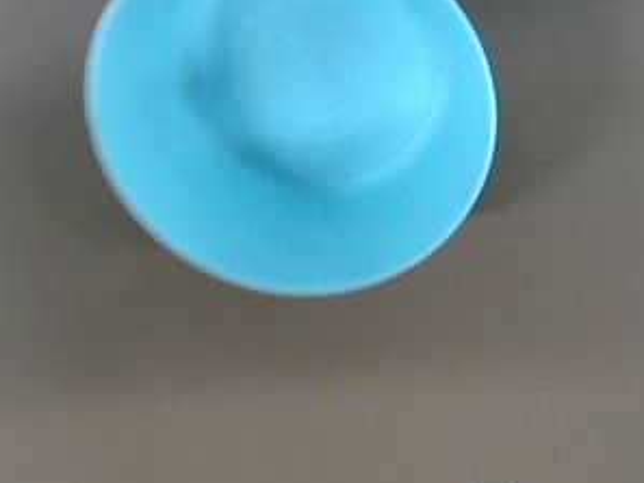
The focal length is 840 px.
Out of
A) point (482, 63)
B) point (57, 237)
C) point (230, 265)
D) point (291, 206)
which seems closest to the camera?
point (482, 63)

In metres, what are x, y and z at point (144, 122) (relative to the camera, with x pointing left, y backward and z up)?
(0.060, -0.277, 0.040)

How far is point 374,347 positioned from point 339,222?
7.3 centimetres

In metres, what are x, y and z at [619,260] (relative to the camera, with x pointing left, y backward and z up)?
(-0.108, -0.311, -0.007)

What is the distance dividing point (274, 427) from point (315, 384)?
0.034 metres

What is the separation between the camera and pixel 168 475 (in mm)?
408

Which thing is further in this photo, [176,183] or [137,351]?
[137,351]

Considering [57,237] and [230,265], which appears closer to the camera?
[230,265]

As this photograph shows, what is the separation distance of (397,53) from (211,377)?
17.1 centimetres

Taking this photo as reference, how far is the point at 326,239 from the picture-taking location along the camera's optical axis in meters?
0.295

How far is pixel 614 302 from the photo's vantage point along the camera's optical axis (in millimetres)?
320

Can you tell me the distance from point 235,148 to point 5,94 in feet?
0.302

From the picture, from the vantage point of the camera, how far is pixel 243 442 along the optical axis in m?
0.389

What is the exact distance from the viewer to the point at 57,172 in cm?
32.7

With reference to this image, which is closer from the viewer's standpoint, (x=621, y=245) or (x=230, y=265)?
(x=230, y=265)

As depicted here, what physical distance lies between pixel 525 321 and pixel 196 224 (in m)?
0.135

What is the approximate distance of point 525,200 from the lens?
30.4 centimetres

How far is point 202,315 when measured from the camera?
13.92 inches

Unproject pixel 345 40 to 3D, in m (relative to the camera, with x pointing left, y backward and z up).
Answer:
(-0.008, -0.278, 0.067)

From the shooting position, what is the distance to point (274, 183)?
0.306 meters

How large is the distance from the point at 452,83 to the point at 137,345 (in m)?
0.185

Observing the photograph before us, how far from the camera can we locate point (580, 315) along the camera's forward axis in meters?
0.326

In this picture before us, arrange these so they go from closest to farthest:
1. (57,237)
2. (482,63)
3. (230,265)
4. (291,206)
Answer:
(482,63) → (230,265) → (291,206) → (57,237)
